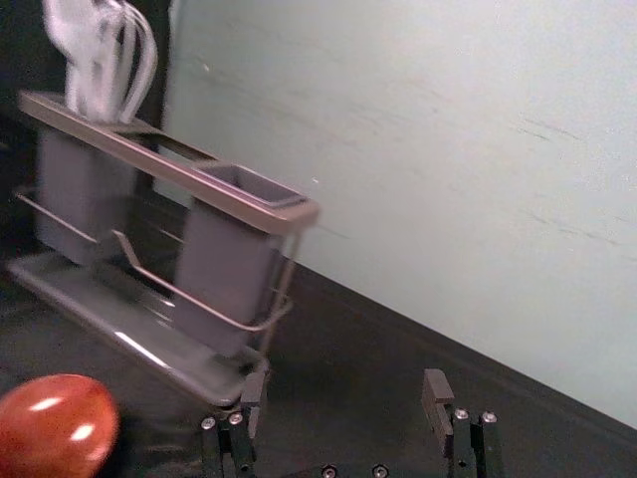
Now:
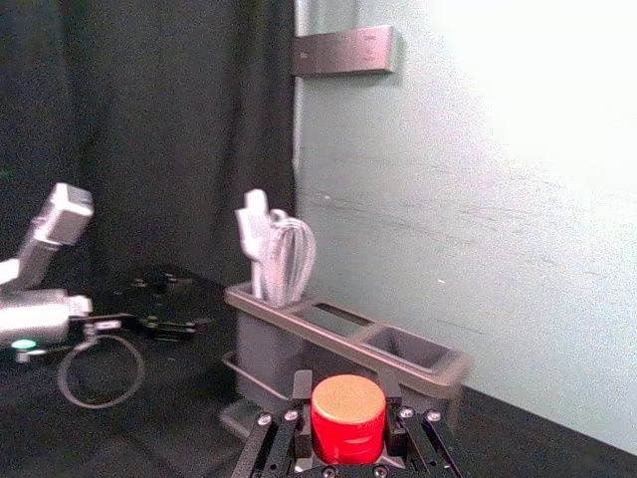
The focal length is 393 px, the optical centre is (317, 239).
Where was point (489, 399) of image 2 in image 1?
[338, 286]
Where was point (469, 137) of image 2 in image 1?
[371, 27]
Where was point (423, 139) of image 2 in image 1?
[323, 19]
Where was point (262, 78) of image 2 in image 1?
out of view
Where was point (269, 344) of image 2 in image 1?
[79, 172]
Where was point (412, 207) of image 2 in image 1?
[299, 96]
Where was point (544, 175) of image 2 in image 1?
[433, 84]
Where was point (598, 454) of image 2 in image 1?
[422, 336]
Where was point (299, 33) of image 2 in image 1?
out of view
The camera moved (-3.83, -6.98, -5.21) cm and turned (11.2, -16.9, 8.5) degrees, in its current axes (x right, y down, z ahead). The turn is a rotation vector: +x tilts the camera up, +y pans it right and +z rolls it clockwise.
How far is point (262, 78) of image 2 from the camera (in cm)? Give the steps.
In image 1: out of view, so can't triangulate
Depth ≈ 92.9 cm
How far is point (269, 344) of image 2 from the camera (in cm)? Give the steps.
In image 1: (79, 172)
Lens distortion: small
Without the rotation = (79, 172) rotated by (-11.2, 16.9, -8.5) degrees = (217, 276)
Parallax in y = 276 - 344 = -68 px
Pixels from centre = 276 - 239 = 37 px
Depth = (focal length · move down - pixels from centre · move ahead) / parallax = (393 · (-6.98) - 37 · (-5.21)) / (-68) = (-2743.14 - (-192.77)) / (-68) = -2550.37 / (-68) = 37.5 cm
